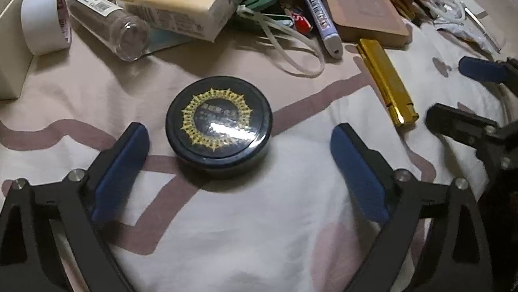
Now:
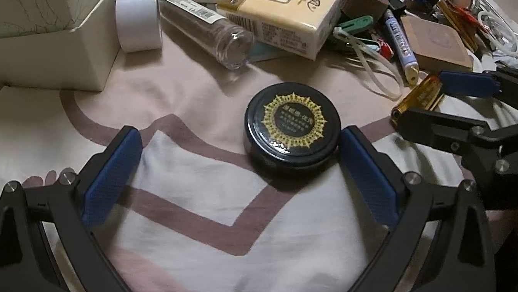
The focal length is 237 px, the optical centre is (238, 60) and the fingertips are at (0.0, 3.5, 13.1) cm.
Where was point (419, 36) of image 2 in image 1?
[345, 7]
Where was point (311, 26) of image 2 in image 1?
[204, 5]
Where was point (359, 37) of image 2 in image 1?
[268, 13]
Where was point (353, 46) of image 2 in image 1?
[260, 24]
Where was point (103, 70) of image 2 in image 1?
[17, 76]
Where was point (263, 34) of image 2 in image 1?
[160, 21]
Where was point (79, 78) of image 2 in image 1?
out of view
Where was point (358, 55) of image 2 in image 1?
[266, 32]
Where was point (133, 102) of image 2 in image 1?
[43, 106]
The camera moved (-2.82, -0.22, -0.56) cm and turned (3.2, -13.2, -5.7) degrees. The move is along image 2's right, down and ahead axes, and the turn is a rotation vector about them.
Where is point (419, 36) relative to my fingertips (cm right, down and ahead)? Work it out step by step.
In image 1: (345, 7)
Lens distortion: too large to triangulate
Depth by eye ≈ 16.3 cm
Right of the camera ≈ 16.1 cm
Down from the camera ≈ -2.1 cm
Offset = (right, down, depth) - fingertips = (16.1, -2.1, 16.3) - (0.0, 3.5, 13.1) = (16.1, -5.6, 3.2) cm
Between the fingers? no
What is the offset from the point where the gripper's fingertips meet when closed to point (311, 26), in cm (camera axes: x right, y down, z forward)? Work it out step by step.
In image 1: (204, 5)
Lens distortion: too large to triangulate
Depth by eye ≈ 12.6 cm
Right of the camera ≈ 4.1 cm
Down from the camera ≈ -1.9 cm
Offset = (right, down, depth) - fingertips = (4.1, -1.9, 12.6) - (0.0, 3.5, 13.1) = (4.1, -5.4, -0.5) cm
Between the fingers? no
